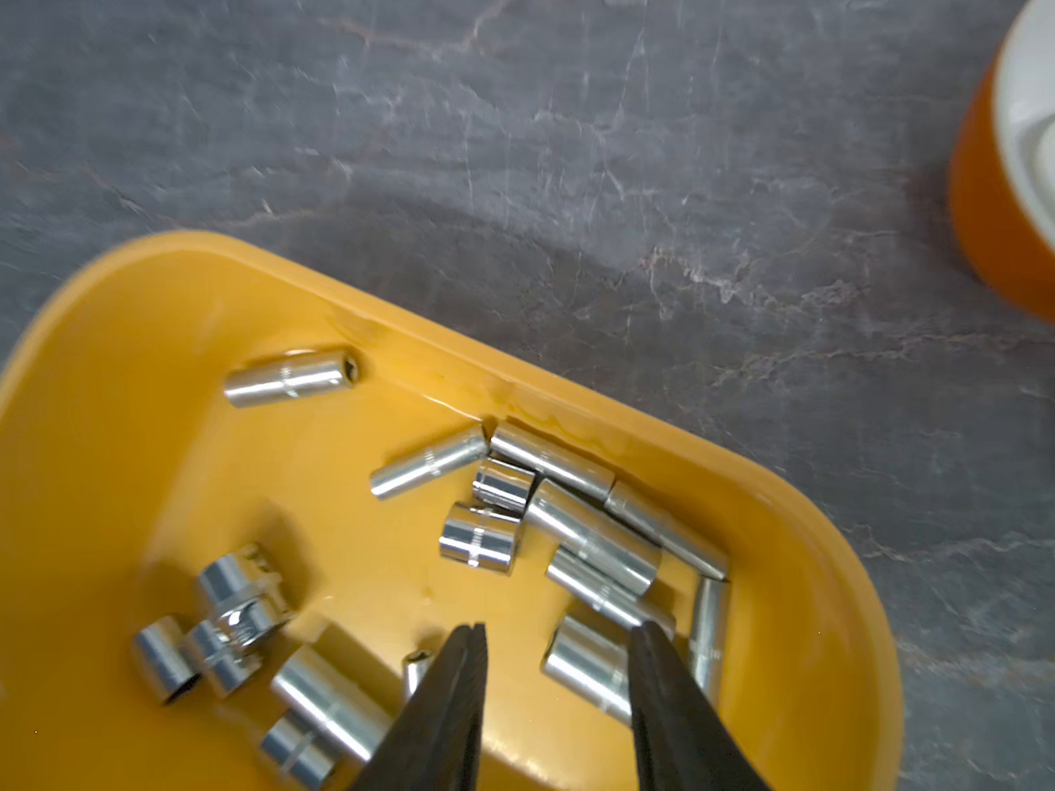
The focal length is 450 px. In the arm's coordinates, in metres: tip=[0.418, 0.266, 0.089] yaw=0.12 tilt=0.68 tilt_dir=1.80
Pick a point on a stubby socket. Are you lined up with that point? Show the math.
Stubby socket: pixel (587, 667)
Going straight down, the gripper lands at: (573, 588)
Error right in the image ≈ 0.005 m
Error up in the image ≈ -0.022 m
Image right, in the arm's axes = (cos(yaw), sin(yaw)) = (cos(0.12), sin(0.12)) = (0.993, 0.120)
Image up, in the arm's axes = (-sin(yaw), cos(yaw)) = (-0.120, 0.993)
Move = error right × image right + error up × image up = 0.005 × (0.993, 0.120) + (-0.022) × (-0.120, 0.993) = (0.008, -0.021) m
New position = tip + move = (0.418, 0.266) + (0.008, -0.021) = (0.426, 0.245) m
Length of the move = √(0.008² + (-0.021)²) = 0.022 m
Lined up (within 0.02 m)? 0.022 ≥ 0.02, so no
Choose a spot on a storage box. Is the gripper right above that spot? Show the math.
Storage box: pixel (70, 408)
Going straight down, the gripper lands at: (573, 588)
Error right in the image ≈ -0.156 m
Error up in the image ≈ 0.052 m
Image right, in the arm's axes = (cos(yaw), sin(yaw)) = (cos(0.12), sin(0.12)) = (0.993, 0.120)
Image up, in the arm's axes = (-sin(yaw), cos(yaw)) = (-0.120, 0.993)
Move = error right × image right + error up × image up = -0.156 × (0.993, 0.120) + 0.052 × (-0.120, 0.993) = (-0.161, 0.033) m
New position = tip + move = (0.418, 0.266) + (-0.161, 0.033) = (0.257, 0.299) m
Length of the move = √((-0.161)² + 0.033²) = 0.164 m
Lined up (within 0.02 m)? 0.164 ≥ 0.02, so no
